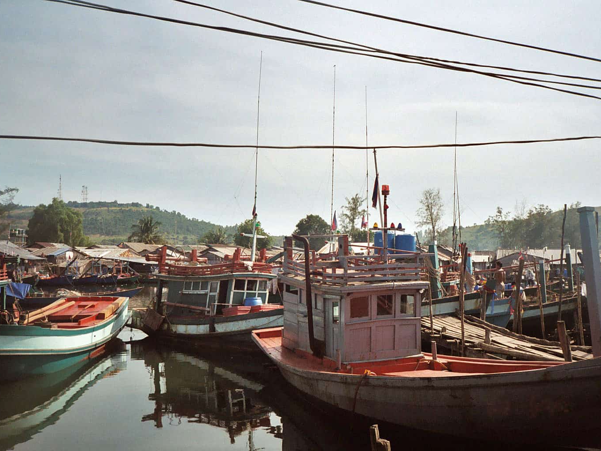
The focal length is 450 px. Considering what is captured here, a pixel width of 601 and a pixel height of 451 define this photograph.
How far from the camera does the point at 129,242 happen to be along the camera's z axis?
71.6 m

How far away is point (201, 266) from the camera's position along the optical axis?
2199 centimetres

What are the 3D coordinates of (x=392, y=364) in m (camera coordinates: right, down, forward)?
(2.33, 3.54, 11.51)

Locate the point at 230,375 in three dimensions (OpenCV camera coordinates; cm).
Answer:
(-266, 566, 1719)

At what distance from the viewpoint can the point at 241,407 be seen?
44.7 feet

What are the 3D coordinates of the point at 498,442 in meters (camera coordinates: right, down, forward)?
(3.80, 4.16, 8.69)

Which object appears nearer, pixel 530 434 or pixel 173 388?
pixel 530 434

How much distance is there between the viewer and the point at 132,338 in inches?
993

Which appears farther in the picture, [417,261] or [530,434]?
[417,261]

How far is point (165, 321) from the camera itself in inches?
885

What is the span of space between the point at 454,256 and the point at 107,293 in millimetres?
28614

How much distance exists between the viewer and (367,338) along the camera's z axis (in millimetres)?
11705

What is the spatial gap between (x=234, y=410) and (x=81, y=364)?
8.45 metres

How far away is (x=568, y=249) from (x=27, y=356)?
80.0ft

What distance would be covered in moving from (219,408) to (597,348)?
9991 mm

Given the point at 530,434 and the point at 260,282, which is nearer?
the point at 530,434

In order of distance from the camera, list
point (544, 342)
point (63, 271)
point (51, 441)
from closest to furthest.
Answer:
point (51, 441)
point (544, 342)
point (63, 271)

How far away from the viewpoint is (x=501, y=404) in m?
8.32

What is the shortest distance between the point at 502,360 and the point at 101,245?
69656 mm

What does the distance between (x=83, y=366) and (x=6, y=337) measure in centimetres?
414

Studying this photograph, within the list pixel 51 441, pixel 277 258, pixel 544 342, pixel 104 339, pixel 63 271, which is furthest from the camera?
pixel 63 271

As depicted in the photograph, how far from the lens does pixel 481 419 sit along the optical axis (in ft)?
28.3

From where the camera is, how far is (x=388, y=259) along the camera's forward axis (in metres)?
12.3
